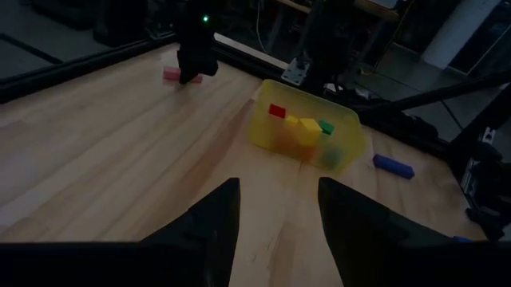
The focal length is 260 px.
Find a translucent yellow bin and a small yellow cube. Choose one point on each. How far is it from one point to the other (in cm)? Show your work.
Translucent yellow bin: pixel (338, 147), depth ~ 41.4 cm
Small yellow cube: pixel (309, 130), depth ~ 40.0 cm
Offset across the image ~ 5.6 cm
Depth offset = 41.4 - 40.0 = 1.4 cm
Distance = sqrt(offset across the image**2 + depth offset**2) = sqrt(5.6**2 + 1.4**2) = 5.8 cm
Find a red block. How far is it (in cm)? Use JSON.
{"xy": [171, 72], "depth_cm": 50.1}
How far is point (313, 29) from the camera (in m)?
0.573
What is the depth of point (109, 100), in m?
0.397
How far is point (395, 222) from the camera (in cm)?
6.8
